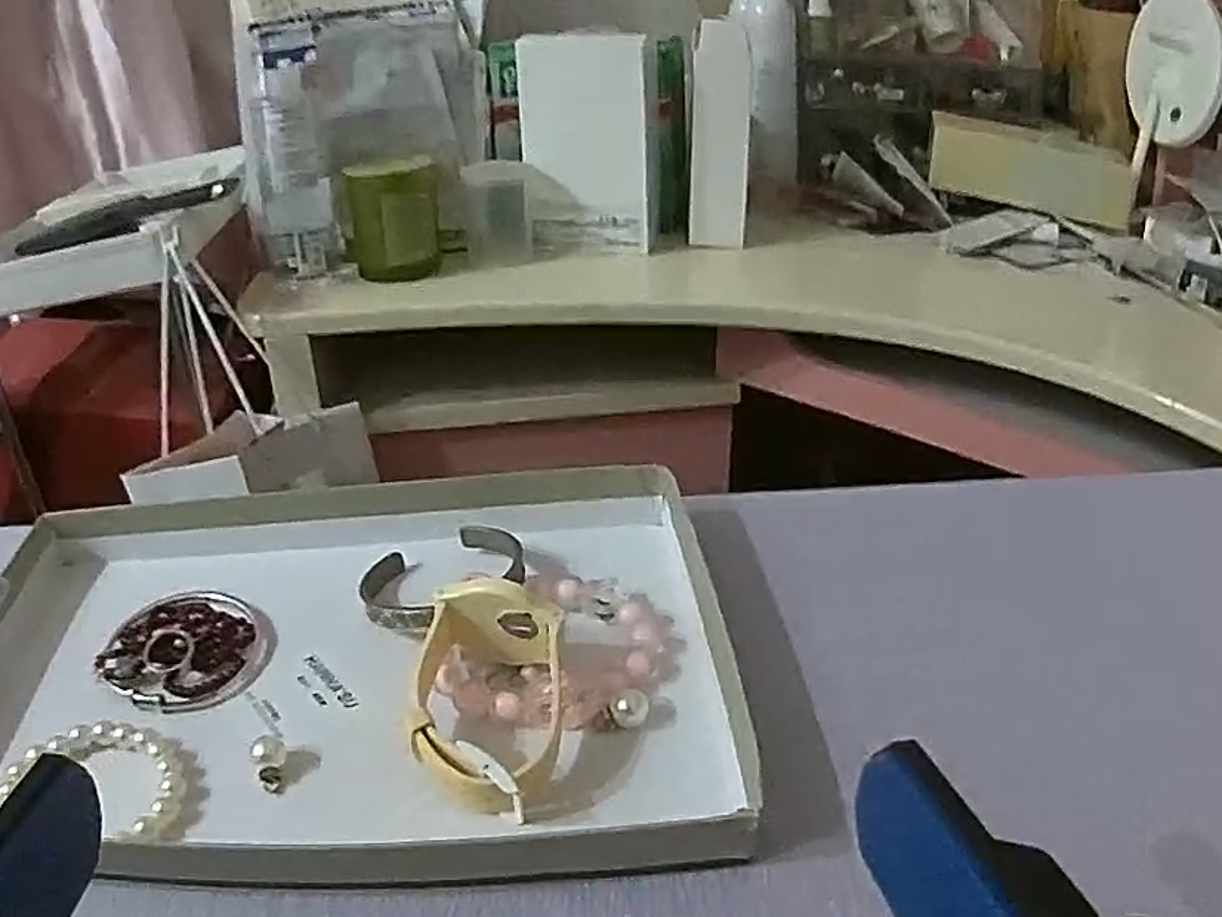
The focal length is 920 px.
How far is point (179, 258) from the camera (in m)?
0.636
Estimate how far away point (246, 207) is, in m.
0.743
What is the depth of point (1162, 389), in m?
0.495
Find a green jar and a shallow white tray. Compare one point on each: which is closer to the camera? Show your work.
Green jar: pixel (395, 198), depth ≈ 69.3 cm
Shallow white tray: pixel (675, 792), depth ≈ 27.6 cm
Comparison: 27.6 < 69.3
Closer to the camera: shallow white tray
